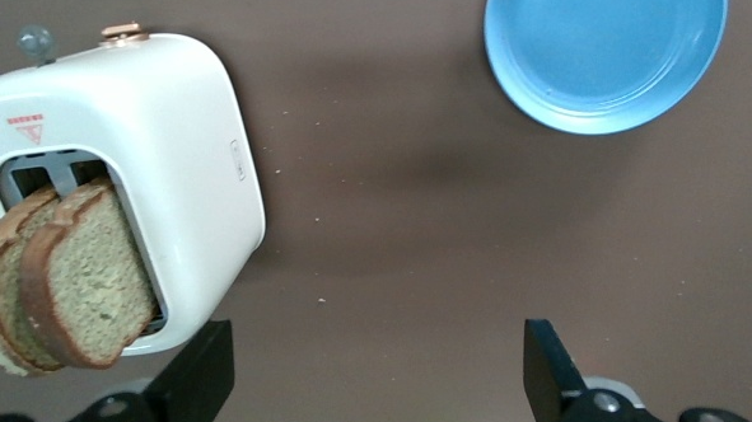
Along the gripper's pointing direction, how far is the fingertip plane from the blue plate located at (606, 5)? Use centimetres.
I'd say 27.5 cm.
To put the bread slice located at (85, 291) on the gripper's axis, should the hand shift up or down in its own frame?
You'd move down.
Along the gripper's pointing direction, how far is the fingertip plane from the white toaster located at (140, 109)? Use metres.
Roughly 0.167 m ahead of the tips.
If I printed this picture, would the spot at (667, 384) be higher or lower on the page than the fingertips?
The spot at (667, 384) is lower in the picture.
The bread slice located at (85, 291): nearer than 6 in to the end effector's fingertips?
no
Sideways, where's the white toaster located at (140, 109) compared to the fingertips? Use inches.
It's 6.7 in left.
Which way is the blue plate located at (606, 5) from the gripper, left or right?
For the blue plate located at (606, 5), it's right.
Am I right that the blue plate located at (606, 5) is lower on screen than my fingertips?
No.
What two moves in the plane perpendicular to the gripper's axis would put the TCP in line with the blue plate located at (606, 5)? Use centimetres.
You'd move 17.8 cm right and 15.6 cm up.
